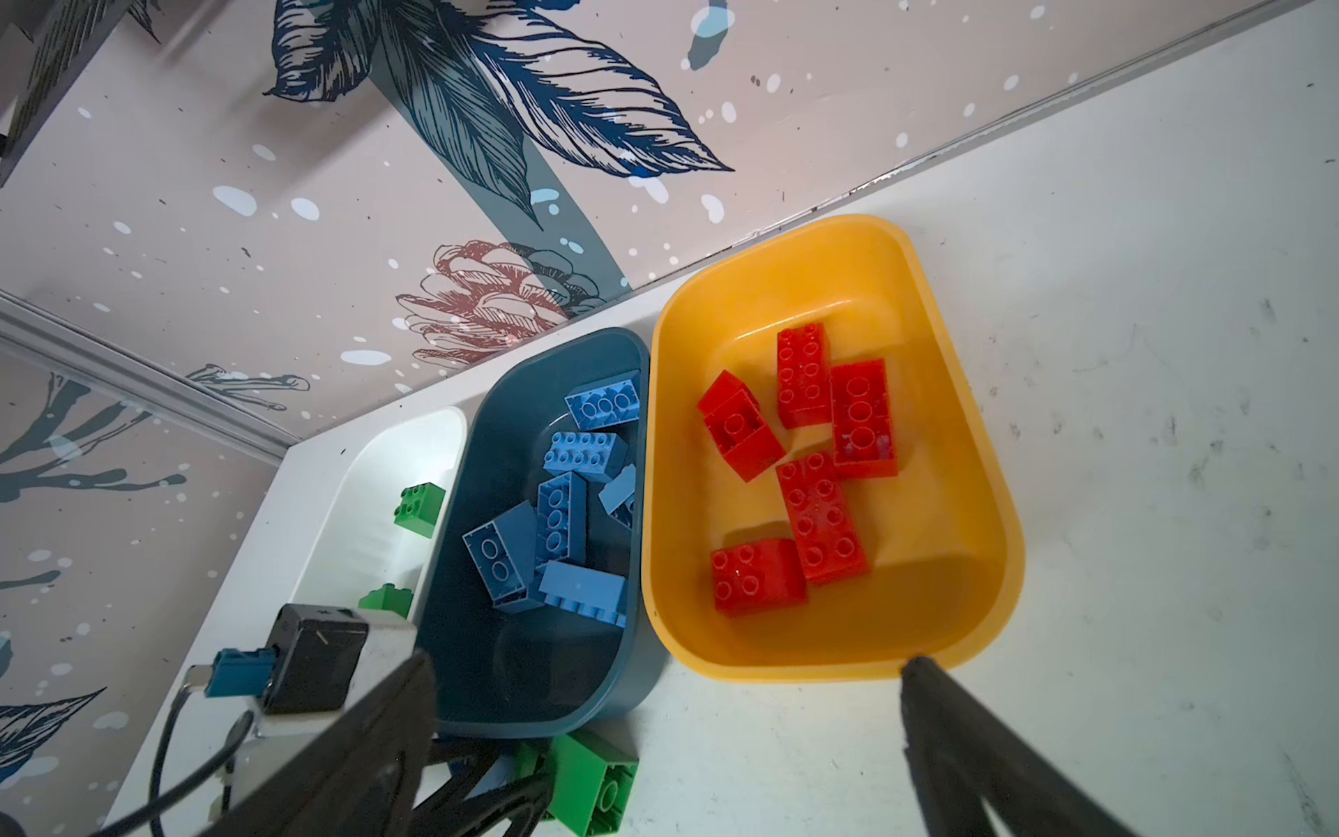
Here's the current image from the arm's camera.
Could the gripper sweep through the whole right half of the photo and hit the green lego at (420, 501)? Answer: No.
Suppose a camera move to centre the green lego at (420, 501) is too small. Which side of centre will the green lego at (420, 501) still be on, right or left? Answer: Left.
